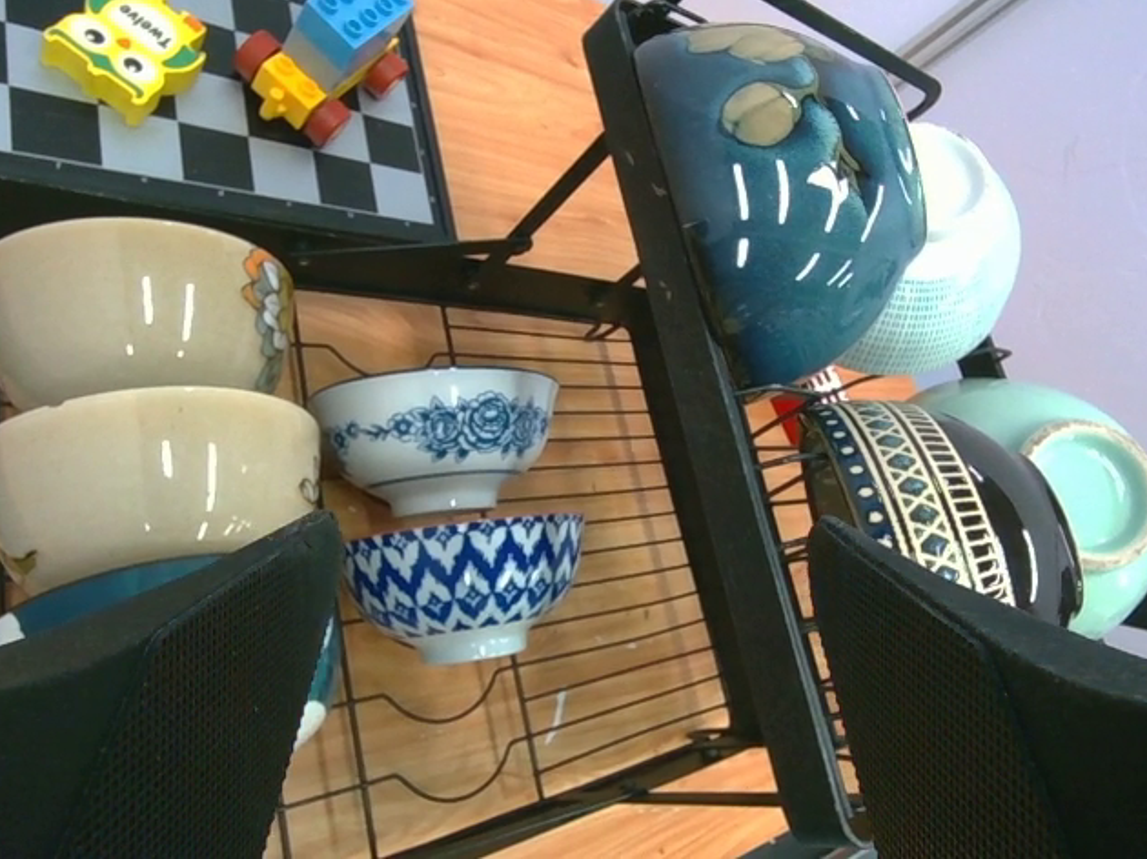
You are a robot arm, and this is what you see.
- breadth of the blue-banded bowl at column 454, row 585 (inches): 4
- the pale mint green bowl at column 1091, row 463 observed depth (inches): 11
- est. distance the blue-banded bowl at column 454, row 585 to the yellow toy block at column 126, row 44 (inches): 12
